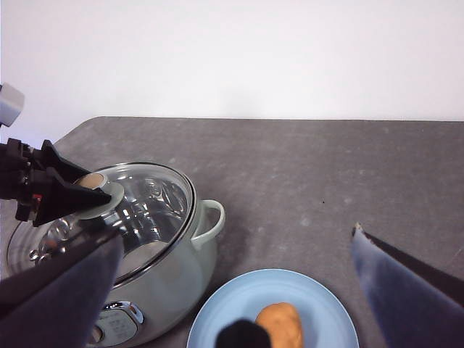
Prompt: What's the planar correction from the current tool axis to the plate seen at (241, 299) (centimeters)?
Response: 0.5 centimeters right; 25.3 centimeters down.

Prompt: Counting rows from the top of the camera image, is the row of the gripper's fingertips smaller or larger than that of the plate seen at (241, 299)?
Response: Smaller.

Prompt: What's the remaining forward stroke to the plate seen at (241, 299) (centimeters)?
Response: 24.2 centimeters.

